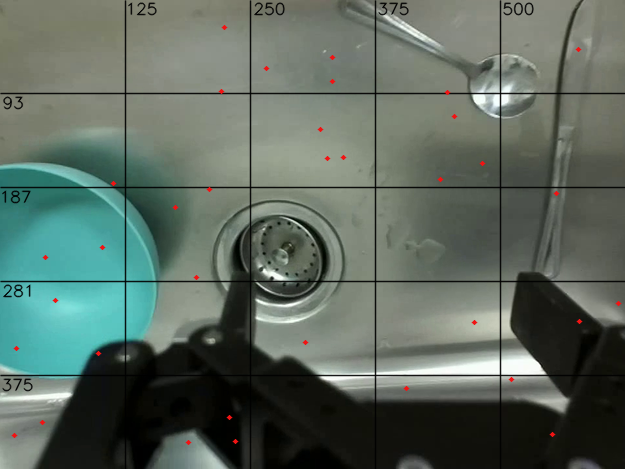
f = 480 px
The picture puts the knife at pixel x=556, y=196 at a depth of 40 centimeters.
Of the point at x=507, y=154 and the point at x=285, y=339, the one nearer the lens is the point at x=507, y=154.
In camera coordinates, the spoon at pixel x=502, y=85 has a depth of 36 centimeters.
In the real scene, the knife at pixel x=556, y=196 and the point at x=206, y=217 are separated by 29 centimeters, point to point.
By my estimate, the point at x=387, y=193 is 40 centimeters from the camera.
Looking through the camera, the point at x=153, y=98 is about 36 centimeters away.
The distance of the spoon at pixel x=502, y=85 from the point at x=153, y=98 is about 26 centimeters.
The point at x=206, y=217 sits 40 centimeters from the camera.
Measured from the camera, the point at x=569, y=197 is 40 centimeters away.
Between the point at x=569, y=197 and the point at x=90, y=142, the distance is 39 centimeters.
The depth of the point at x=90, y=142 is 37 centimeters.
